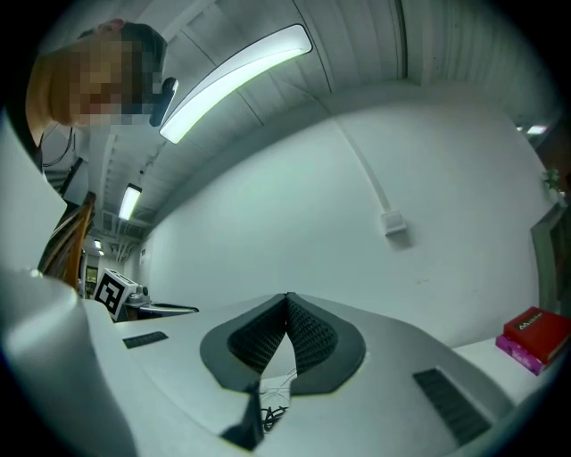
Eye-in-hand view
the spot at pixel column 169, row 218 depth estimate: 1.570 m.
lens-to-spot at pixel column 396, row 312 distance: 0.390 m.
the spot at pixel column 194, row 215 vs the spot at pixel column 301, row 274 closest: The spot at pixel column 301, row 274.
